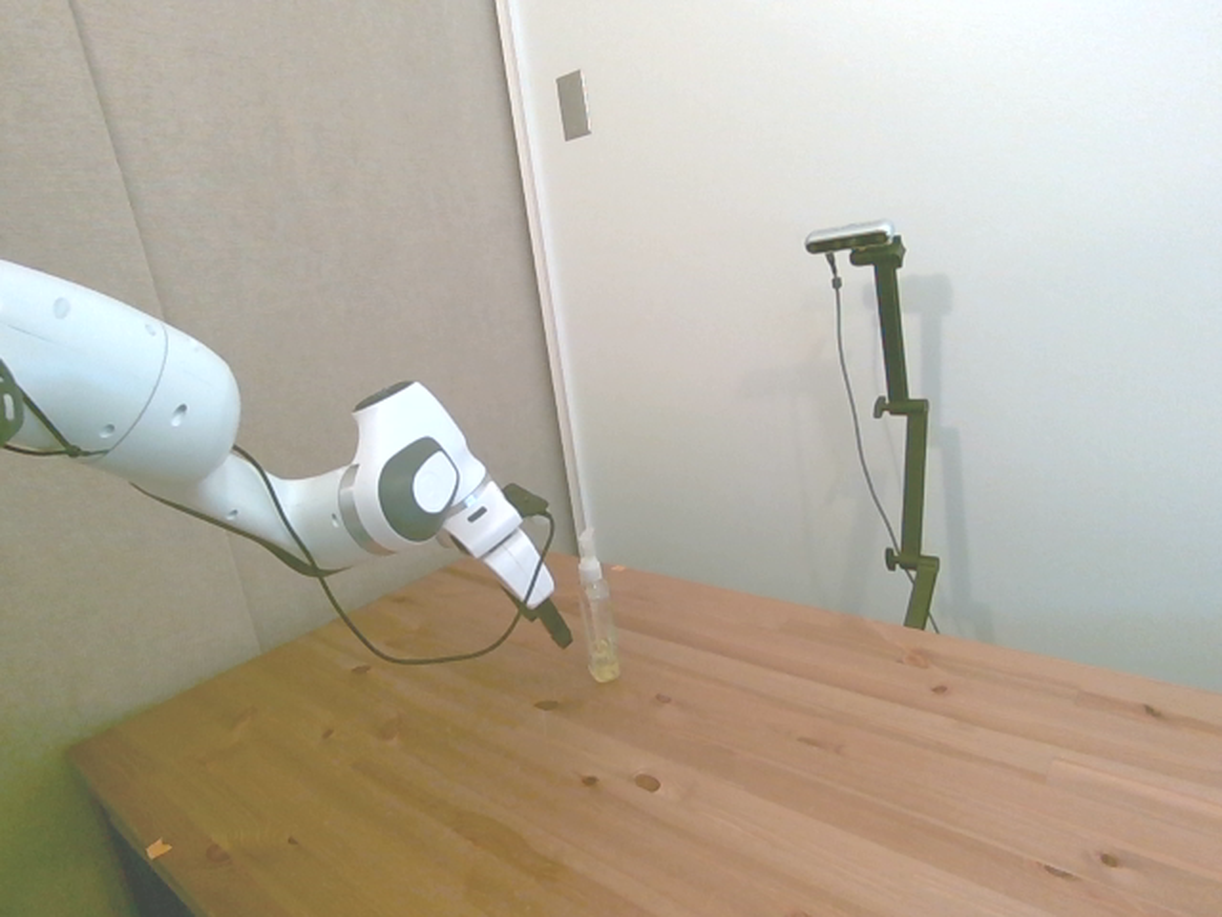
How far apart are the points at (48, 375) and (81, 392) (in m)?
0.019
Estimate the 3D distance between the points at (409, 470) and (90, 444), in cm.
25.5
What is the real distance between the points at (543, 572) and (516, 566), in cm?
3.0
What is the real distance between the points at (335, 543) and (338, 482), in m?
0.057
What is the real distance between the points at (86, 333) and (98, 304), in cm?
2.6
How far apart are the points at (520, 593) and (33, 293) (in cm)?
47.4
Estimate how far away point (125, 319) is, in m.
0.484
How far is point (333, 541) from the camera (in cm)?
70.5
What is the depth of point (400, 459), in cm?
69.5
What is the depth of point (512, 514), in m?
0.769
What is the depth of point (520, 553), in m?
0.771
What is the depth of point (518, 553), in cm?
77.0
